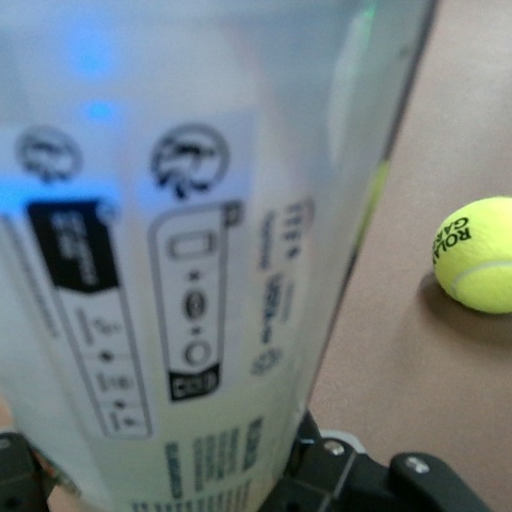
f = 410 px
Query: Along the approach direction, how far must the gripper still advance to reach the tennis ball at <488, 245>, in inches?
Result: about 2.7 inches
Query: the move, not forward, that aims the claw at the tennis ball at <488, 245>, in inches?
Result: 6.5 inches to the right; 2.5 inches up
